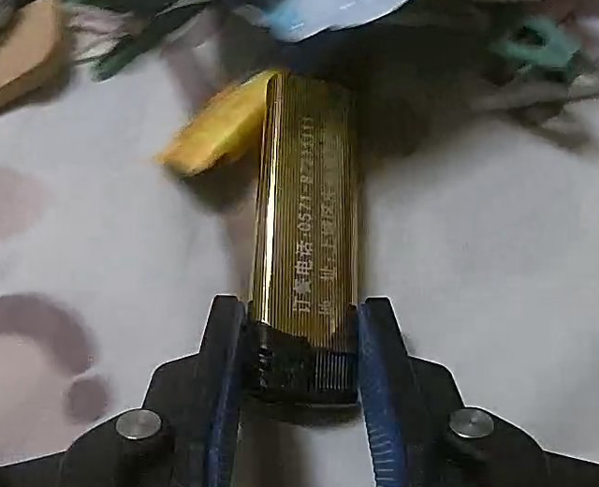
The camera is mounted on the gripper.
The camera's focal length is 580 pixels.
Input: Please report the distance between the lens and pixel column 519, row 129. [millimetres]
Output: 149 mm
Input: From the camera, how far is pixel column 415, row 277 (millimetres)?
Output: 133 mm
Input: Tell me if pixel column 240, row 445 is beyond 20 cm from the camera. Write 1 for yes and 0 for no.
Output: 0
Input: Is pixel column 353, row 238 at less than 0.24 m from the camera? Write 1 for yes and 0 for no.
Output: 1
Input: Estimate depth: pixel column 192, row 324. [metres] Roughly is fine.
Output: 0.13 m
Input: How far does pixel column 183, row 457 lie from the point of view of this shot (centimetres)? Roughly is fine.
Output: 8 cm
